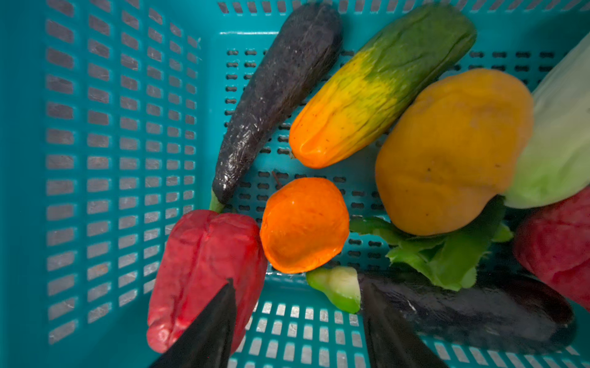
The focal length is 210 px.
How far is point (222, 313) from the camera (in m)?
0.078
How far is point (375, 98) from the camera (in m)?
0.117
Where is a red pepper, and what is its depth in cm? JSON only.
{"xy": [204, 270], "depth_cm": 11.0}
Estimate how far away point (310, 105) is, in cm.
12.9
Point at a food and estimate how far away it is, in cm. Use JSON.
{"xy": [376, 89], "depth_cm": 11.6}
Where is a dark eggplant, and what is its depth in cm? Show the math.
Position in the image: (280, 95)
Edge pixels: (243, 89), (288, 117)
Span in pixels = √((288 - 243)² + (117 - 89)²) = 53 px
True span ≈ 3.4 cm
Distance = focal length × true span / span in pixels = 210 × 3.4 / 53 = 13.5 cm
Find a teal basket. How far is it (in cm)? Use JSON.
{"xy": [111, 159], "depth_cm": 11.0}
